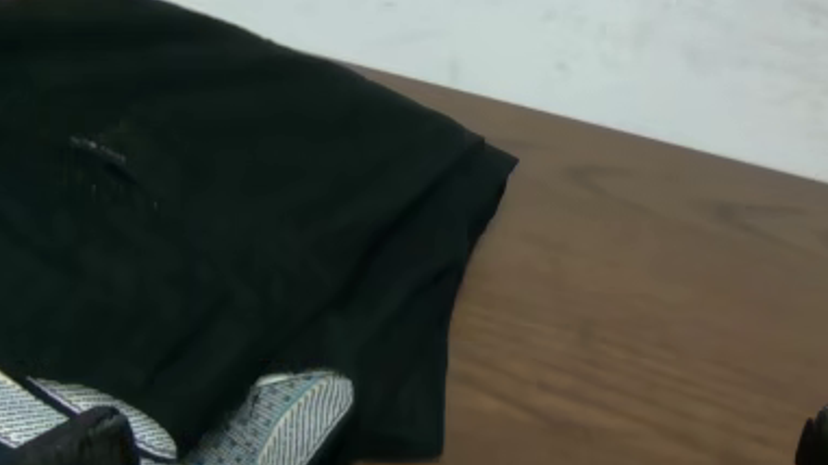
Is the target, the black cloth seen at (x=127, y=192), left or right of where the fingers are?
left
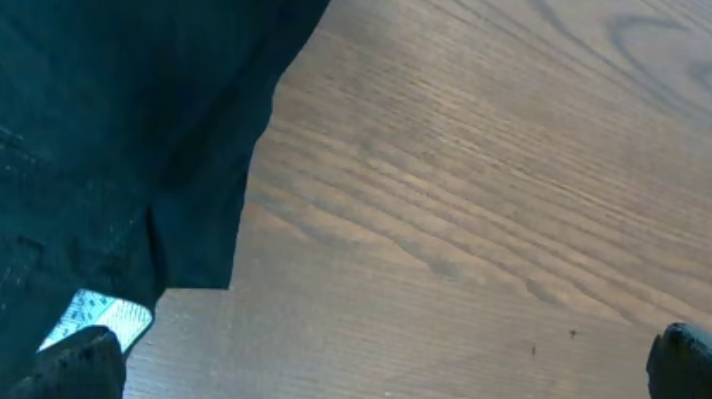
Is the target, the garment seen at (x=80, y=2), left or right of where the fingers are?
left
